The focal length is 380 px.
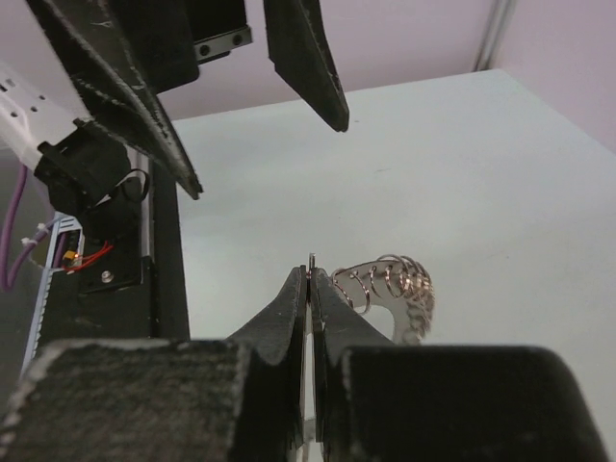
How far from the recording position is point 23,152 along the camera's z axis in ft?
1.24

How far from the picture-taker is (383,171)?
1.945 feet

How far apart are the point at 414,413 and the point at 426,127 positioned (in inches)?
27.47

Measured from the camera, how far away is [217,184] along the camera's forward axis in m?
0.58

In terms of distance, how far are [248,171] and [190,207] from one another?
0.11 meters

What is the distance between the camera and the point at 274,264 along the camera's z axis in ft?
1.57

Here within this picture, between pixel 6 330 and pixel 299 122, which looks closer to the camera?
pixel 6 330

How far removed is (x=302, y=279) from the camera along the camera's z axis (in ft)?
0.42

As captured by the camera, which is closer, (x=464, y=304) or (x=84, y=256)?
(x=464, y=304)

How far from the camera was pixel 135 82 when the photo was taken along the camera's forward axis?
141mm

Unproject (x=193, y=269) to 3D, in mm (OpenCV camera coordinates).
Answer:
(-149, 44, 474)

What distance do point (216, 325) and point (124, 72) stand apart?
0.33 metres

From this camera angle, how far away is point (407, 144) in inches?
25.09

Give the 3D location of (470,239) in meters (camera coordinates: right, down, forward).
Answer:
(0.211, 0.007, 0.502)

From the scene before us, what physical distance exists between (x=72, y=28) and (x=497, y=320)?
44.7 centimetres

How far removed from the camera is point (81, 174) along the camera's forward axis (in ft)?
1.29

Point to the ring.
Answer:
(399, 290)
